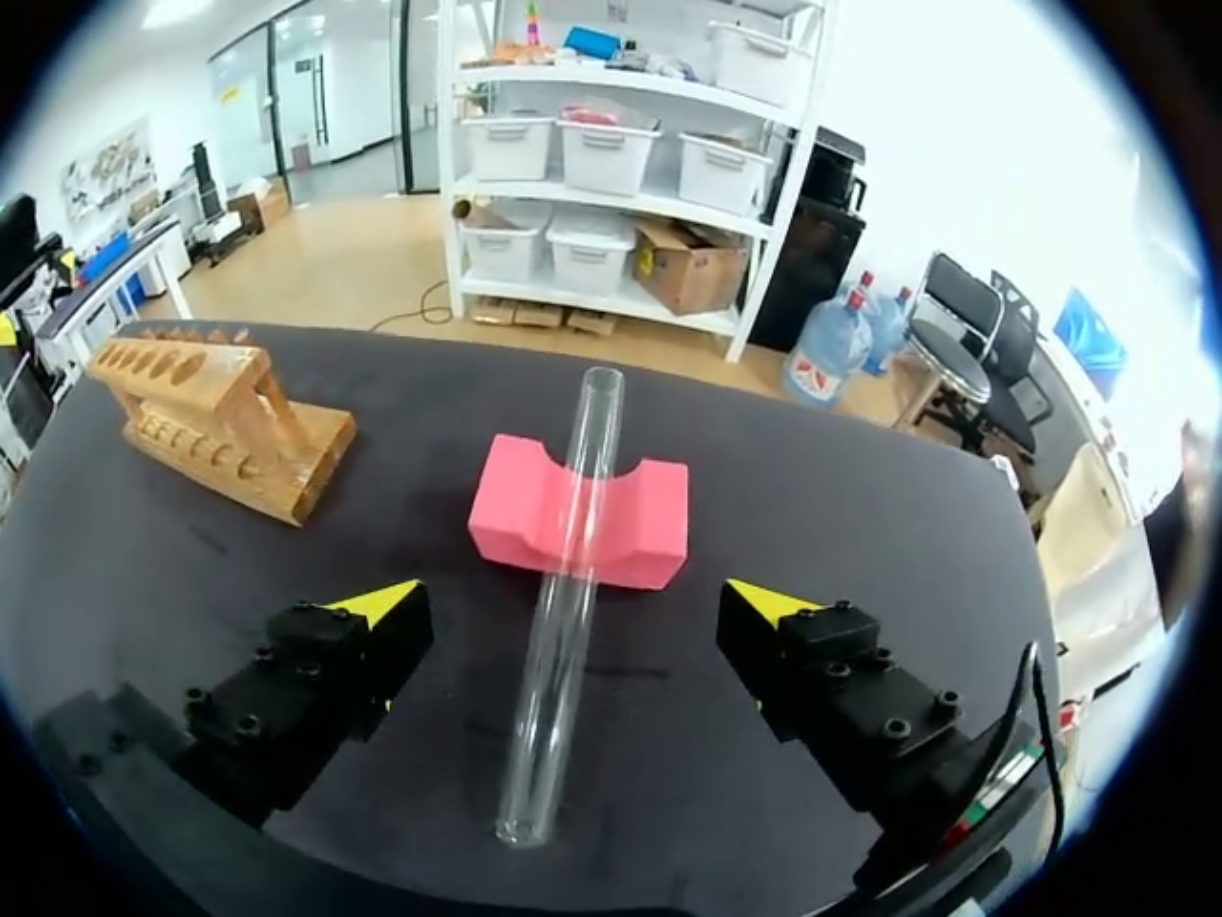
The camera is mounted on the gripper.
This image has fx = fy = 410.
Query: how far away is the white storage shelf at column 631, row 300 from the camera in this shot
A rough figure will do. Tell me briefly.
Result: Roughly 142 cm.
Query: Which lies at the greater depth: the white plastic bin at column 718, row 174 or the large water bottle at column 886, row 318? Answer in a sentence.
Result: That would be the large water bottle.
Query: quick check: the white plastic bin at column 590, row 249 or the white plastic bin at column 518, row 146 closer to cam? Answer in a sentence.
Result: The white plastic bin at column 518, row 146 is nearer.
